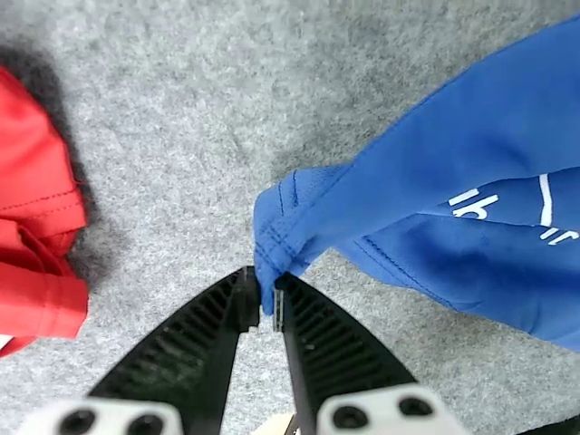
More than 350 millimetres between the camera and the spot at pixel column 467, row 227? Nope.
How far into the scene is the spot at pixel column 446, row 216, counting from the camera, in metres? 0.185
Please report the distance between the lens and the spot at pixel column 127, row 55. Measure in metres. 0.166
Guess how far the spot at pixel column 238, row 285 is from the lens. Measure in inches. 4.8
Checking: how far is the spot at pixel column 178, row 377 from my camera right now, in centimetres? 8.4
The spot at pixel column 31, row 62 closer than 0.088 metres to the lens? Nope.
